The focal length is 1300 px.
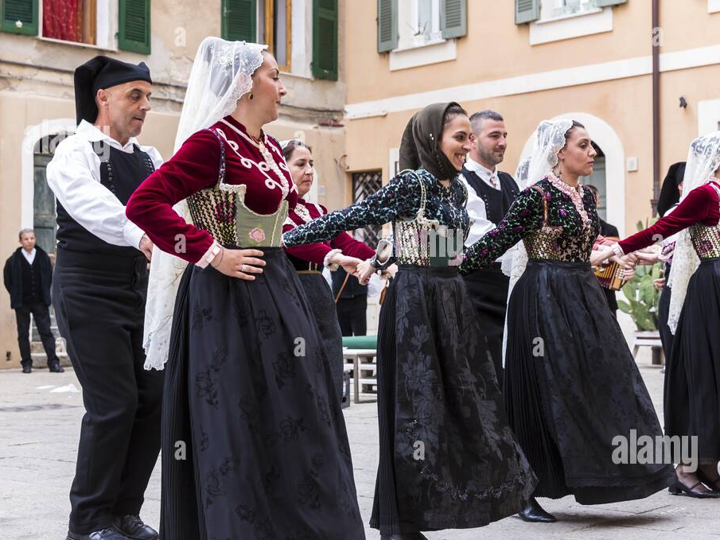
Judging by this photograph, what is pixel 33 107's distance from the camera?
17141 millimetres

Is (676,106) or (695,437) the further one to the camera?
(676,106)

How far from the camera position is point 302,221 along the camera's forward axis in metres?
5.67

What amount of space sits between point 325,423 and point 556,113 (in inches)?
550

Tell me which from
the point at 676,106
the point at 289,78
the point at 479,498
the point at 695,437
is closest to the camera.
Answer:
the point at 479,498

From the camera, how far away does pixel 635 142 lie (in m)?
16.6

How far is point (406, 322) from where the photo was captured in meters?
5.17

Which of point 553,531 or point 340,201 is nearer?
point 553,531

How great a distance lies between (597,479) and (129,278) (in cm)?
222

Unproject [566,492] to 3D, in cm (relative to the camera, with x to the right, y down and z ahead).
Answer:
(94, 101, 584)

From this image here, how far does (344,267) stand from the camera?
5.45 m

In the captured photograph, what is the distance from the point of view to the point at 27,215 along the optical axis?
56.2 ft

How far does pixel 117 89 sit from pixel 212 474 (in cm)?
208

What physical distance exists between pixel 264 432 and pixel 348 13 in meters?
17.3

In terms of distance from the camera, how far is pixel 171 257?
4.74 metres

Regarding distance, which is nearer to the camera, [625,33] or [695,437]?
[695,437]

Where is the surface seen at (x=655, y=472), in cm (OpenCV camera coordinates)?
(133, 91, 577)

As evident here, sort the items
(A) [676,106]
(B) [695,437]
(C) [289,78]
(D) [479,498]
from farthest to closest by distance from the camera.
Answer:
(C) [289,78] → (A) [676,106] → (B) [695,437] → (D) [479,498]

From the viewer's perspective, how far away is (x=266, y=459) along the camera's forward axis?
396cm

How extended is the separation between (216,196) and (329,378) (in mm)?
715

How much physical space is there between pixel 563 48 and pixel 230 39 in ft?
17.1

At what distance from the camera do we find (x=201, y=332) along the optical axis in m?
4.01

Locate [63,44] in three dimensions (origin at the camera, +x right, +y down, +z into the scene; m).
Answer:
(-3.93, -2.98, 17.43)
